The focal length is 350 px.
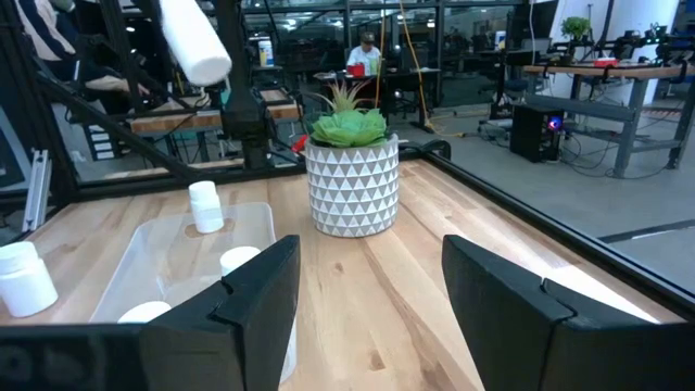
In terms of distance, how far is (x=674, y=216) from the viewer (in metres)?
2.162

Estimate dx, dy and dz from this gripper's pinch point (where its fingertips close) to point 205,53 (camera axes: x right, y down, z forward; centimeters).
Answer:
(-12.4, -13.4, 17.7)

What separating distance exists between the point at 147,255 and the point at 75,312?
90 millimetres

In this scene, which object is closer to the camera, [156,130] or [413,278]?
[413,278]

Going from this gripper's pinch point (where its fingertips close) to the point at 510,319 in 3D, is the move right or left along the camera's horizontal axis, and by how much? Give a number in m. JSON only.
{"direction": "right", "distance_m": 0.023}

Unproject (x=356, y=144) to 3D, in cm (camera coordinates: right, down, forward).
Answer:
(1.5, -6.4, 45.4)

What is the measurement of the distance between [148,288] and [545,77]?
12.660 ft

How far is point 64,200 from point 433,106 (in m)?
4.368

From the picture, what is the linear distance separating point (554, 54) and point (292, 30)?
8.910 feet

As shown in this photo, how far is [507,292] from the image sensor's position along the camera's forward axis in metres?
0.072

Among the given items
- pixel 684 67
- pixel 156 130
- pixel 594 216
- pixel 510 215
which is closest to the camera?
pixel 510 215

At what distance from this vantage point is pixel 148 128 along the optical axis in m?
1.525

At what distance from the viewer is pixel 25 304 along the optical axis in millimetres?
364

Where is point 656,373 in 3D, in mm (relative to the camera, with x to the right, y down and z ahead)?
(38, 22, 43)

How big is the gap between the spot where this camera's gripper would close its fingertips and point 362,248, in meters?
0.356

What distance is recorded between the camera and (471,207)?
557mm

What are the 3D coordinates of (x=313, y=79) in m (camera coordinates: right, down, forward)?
(-0.363, -1.311, 4.023)

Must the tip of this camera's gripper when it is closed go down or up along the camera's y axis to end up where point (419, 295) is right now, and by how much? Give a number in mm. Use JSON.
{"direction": "down", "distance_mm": 86}

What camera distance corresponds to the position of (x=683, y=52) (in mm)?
2710

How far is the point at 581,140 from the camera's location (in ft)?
11.673

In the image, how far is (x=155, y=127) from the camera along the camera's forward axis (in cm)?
153.6

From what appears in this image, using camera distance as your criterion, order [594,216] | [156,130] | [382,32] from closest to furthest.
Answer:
[156,130]
[594,216]
[382,32]

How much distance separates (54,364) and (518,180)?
3.178 m

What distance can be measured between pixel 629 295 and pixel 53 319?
1.917ft

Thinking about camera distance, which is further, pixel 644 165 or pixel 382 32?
pixel 382 32

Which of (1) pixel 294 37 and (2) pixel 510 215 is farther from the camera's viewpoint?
(1) pixel 294 37

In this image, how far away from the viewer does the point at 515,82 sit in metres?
3.806
